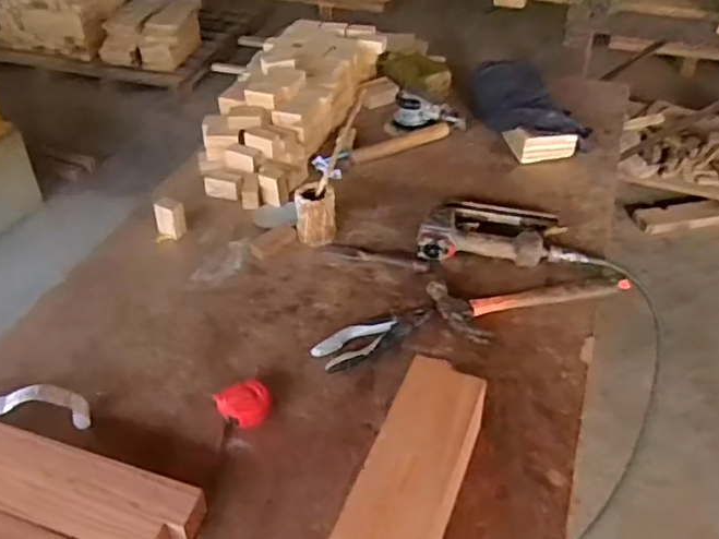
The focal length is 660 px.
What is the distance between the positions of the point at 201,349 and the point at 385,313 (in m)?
0.280

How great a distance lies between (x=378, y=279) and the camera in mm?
1062

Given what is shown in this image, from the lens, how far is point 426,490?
0.690m

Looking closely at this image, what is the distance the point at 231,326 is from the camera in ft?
3.262

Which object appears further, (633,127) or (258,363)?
(633,127)

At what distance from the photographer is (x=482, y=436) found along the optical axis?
2.781ft

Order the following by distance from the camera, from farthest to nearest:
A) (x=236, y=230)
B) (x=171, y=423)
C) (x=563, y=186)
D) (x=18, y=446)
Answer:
(x=563, y=186) → (x=236, y=230) → (x=171, y=423) → (x=18, y=446)

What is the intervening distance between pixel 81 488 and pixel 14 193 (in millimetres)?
1792

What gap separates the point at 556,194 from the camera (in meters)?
1.283

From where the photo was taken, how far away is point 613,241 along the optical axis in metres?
2.327

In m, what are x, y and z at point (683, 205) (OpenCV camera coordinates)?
(1.068, -0.211, 2.263)

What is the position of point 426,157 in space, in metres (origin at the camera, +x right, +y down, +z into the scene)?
(0.131, -0.222, 1.325)

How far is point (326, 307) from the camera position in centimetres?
102.3

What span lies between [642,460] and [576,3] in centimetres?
119.0

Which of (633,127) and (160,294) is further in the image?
(633,127)

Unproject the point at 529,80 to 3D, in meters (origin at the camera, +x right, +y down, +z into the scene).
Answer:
(0.369, -0.413, 1.469)

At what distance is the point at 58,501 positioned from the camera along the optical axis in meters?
0.713

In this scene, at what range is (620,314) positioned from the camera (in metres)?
2.137

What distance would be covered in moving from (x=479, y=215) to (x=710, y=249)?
4.788 feet

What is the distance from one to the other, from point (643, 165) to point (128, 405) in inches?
77.01

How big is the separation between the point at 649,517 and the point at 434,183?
96.4cm

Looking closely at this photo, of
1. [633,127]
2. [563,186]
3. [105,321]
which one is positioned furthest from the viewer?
[633,127]

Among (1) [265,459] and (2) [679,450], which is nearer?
(1) [265,459]
